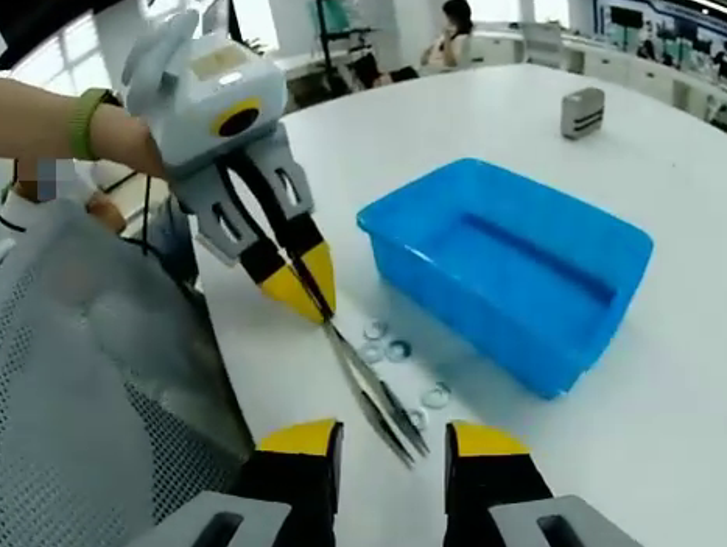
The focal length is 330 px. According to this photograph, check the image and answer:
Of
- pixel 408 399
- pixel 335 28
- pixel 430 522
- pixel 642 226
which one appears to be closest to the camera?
pixel 430 522

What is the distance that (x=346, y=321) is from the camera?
0.218 m

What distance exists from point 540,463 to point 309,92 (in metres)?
2.845

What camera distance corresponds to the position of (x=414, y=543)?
0.367ft

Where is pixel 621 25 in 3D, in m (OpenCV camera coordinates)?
(3.731, -3.678, 2.620)

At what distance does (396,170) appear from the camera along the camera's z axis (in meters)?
0.365

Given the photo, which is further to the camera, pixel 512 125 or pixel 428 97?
pixel 428 97

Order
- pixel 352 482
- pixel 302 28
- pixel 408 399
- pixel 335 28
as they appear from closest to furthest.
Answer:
pixel 352 482 → pixel 408 399 → pixel 335 28 → pixel 302 28

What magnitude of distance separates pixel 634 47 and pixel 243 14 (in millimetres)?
5627

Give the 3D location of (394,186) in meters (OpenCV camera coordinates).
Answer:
(0.032, -0.092, 0.338)

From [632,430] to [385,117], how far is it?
1.830 ft

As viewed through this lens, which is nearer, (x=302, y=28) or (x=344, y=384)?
(x=344, y=384)

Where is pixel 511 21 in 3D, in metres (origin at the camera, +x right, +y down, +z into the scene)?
(2.447, -4.348, 3.980)

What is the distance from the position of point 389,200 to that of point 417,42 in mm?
4150

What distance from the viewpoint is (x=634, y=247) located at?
0.508 feet

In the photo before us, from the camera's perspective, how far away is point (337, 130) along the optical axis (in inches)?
20.38

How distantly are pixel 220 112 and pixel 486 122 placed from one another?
45.0 cm

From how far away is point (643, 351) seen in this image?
0.148m

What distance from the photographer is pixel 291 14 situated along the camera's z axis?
3.151 m

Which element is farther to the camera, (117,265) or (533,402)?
(117,265)

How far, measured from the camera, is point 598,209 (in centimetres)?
17.2

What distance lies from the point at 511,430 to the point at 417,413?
0.166ft

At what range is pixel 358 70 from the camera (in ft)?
6.982
